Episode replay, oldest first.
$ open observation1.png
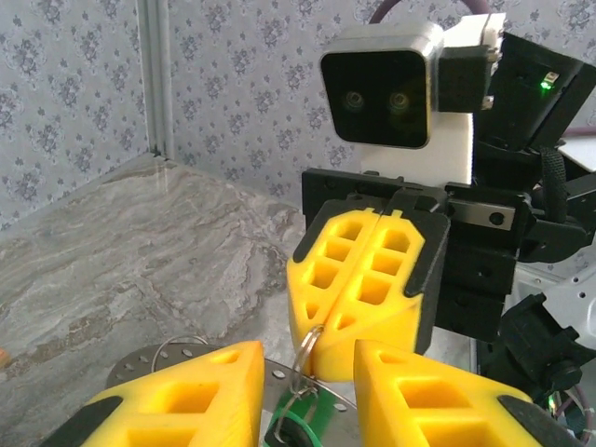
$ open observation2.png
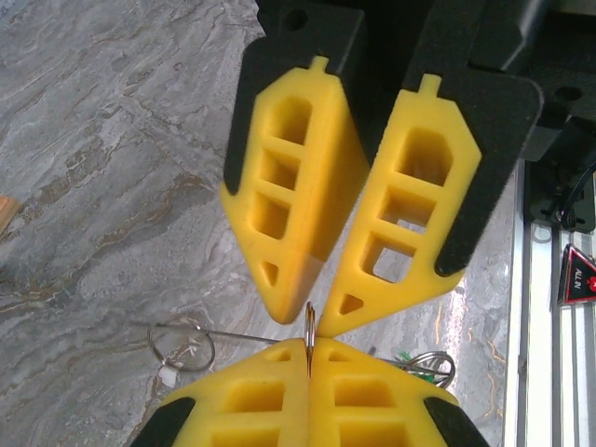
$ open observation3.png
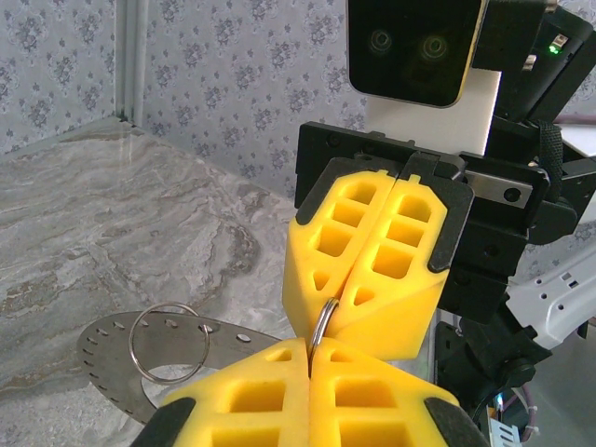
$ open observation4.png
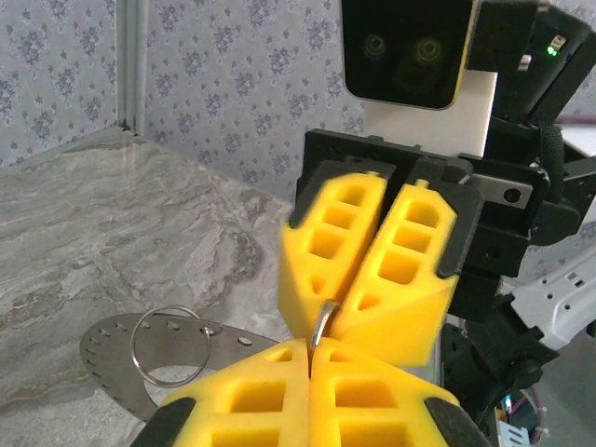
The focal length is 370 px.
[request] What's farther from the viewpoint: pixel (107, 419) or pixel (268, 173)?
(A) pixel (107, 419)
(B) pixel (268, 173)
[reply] B
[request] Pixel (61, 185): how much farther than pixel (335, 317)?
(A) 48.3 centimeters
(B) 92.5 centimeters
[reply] A
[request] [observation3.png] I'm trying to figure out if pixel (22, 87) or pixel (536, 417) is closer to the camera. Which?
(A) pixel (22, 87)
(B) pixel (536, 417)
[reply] B
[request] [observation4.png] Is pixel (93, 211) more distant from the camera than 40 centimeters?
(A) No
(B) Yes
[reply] B
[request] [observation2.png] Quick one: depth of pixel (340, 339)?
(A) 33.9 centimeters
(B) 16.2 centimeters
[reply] A
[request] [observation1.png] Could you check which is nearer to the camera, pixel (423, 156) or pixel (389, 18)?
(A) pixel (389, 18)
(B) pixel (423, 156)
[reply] B
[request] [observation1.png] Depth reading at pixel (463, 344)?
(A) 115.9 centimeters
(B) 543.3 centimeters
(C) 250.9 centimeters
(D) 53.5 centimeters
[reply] D
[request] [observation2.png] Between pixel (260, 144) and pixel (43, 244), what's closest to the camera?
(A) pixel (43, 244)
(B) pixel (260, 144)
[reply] B
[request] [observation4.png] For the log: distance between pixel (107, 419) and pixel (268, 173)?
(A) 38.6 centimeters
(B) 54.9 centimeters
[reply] B
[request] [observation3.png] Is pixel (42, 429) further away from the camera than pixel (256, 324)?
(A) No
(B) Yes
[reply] A
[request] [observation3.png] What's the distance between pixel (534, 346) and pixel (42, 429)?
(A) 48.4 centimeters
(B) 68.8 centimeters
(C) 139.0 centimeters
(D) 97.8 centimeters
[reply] A
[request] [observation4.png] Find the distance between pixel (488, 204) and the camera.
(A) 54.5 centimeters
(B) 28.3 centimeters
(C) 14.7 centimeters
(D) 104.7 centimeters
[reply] C
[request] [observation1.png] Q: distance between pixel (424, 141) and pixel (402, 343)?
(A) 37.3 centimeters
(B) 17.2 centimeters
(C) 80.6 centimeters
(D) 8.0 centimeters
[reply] D
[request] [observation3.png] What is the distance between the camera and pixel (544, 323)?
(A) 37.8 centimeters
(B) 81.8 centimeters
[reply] A
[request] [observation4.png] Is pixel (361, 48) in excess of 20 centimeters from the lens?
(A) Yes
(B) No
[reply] B
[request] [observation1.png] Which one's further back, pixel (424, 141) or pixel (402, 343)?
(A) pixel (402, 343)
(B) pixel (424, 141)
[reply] B
